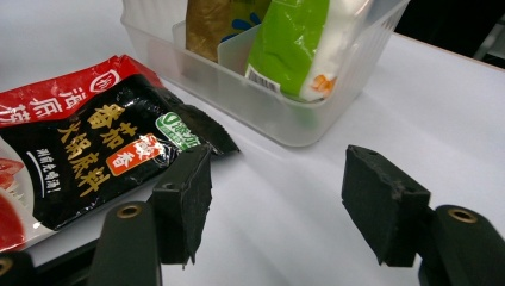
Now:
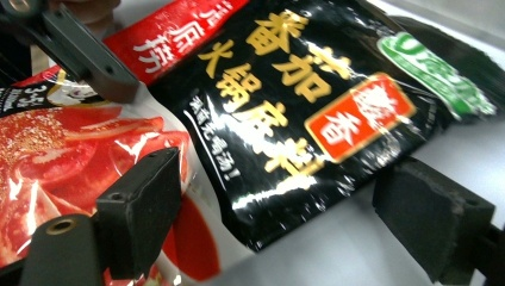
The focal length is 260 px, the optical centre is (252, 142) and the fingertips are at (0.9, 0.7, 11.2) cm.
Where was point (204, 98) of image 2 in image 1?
[52, 151]
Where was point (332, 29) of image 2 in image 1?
[135, 113]
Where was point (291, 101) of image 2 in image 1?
[103, 150]
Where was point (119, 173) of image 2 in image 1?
out of view
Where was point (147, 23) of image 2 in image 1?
[9, 94]
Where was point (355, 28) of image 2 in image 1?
[147, 112]
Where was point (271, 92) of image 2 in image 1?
[94, 148]
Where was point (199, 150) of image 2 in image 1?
[33, 176]
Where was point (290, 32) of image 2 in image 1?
[113, 117]
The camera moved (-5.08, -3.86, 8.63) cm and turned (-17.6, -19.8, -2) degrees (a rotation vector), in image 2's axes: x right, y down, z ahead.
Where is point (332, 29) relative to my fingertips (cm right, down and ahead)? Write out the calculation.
Same point in image 1: (135, 113)
Lens distortion: small
With the camera's turn undone = (135, 113) rotated by (17.6, 19.8, 2) degrees = (230, 30)
Disparity in x = 230 − 332 = -102 px
Pixels from centre = 230 − 252 = -22 px
Depth = (focal length × move right − pixels from centre × move ahead) / disparity = (260 × (-5.08) − (-22) × 8.63) / (-102) = (-1320.8 − (-189.86)) / (-102) = -1130.94 / (-102) = 11.1 cm
Right of the camera = (x − centre x) × depth / focal length = (332 − 252) × 11.1 / 260 = 3.4 cm
Down from the camera = (y − centre y) × depth / focal length = (29 − 142) × 11.1 / 260 = -4.8 cm
From the fingertips = (right, down, depth) − fingertips = (3.4, -4.8, 11.1) − (0.9, 0.7, 11.2) = (2.5, -5.5, -0.1) cm
If I closed now, would that point be between the fingertips? no
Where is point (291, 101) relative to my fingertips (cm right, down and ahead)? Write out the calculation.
Same point in image 1: (103, 150)
Lens distortion: small
With the camera's turn undone = (103, 150) rotated by (17.6, 19.8, 2) degrees = (204, 68)
Disparity in x = 204 − 291 = -87 px
Pixels from centre = 204 − 252 = -48 px
Depth = (focal length × move right − pixels from centre × move ahead) / disparity = (260 × (-5.08) − (-48) × 8.63) / (-87) = (-1320.8 − (-414.24)) / (-87) = -906.56 / (-87) = 10.4 cm
Right of the camera = (x − centre x) × depth / focal length = (291 − 252) × 10.4 / 260 = 1.6 cm
Down from the camera = (y − centre y) × depth / focal length = (101 − 142) × 10.4 / 260 = -1.6 cm
From the fingertips = (right, down, depth) − fingertips = (1.6, -1.6, 10.4) − (0.9, 0.7, 11.2) = (0.7, -2.3, -0.8) cm
If I closed now, would that point be between the fingertips? no
